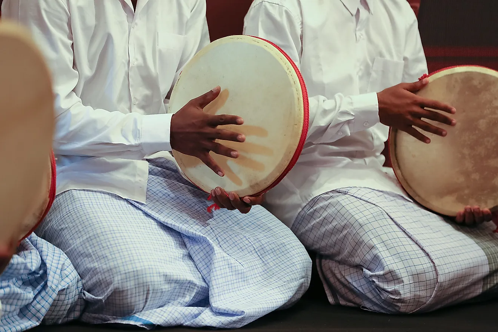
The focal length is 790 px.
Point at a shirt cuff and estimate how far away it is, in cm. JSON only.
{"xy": [156, 132], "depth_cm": 150.9}
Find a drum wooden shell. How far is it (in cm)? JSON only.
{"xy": [253, 101], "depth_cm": 150.2}
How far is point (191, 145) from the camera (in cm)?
149.8
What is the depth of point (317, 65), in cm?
176.6
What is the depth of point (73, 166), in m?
1.59
